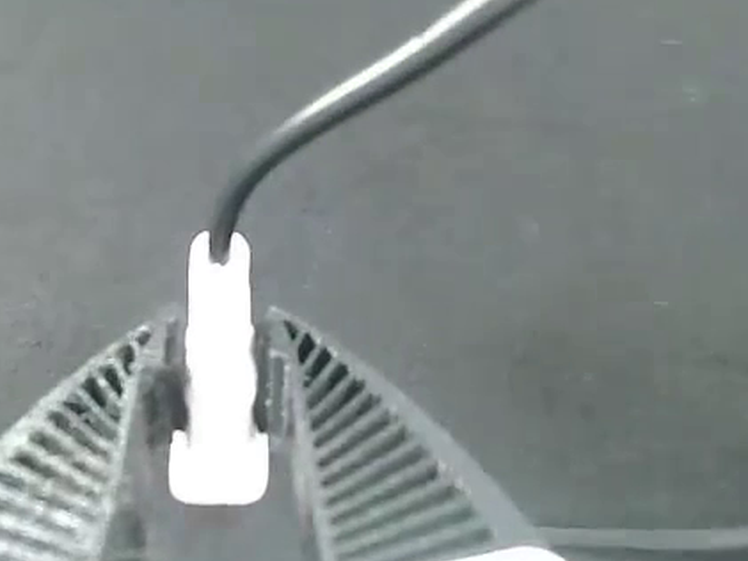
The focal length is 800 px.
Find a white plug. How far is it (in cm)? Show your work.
Location: (219, 458)
Endpoints: (218, 263), (218, 505)
Size in the image = 505 - 263 = 242 px
Physical size ≈ 4.0 cm
Distance from the camera = focal length × physical size / size in the image = 800 × 4.0 / 242 = 13.2 cm
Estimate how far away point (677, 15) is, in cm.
31.0
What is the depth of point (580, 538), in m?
0.217
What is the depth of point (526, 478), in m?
0.227
